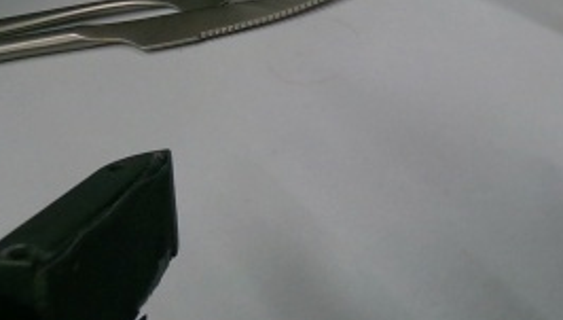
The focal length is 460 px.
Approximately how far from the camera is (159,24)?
0.705 feet

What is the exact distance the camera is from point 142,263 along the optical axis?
3.18 inches

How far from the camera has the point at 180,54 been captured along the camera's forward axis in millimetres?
206

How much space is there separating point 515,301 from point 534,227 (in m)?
0.022

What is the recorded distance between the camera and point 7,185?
0.186 metres

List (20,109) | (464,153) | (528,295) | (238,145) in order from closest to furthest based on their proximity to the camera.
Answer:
(528,295)
(464,153)
(238,145)
(20,109)

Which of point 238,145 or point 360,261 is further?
point 238,145

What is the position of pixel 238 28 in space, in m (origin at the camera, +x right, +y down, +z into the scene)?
(-0.018, -0.058, 0.203)

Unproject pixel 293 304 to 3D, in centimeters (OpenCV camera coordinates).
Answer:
(0.4, 3.9, 13.0)

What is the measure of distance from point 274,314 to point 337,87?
0.275 feet

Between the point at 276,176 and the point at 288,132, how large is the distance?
19mm

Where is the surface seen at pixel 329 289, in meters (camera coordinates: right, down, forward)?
(0.014, 0.036, 0.129)

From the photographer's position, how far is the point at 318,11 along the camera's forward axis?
0.658 ft

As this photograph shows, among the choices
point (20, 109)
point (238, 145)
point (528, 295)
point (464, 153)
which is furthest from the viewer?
point (20, 109)

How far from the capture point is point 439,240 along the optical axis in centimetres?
12.8

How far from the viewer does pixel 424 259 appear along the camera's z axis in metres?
0.126

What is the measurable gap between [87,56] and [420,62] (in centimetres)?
15.0

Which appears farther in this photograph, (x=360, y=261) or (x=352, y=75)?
(x=352, y=75)

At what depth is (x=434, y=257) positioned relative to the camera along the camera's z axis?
12.6 cm

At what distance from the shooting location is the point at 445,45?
0.170 metres

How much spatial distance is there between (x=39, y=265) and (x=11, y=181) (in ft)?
0.475

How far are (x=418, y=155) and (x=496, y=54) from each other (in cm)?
5.4

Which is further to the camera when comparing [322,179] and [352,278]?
[322,179]
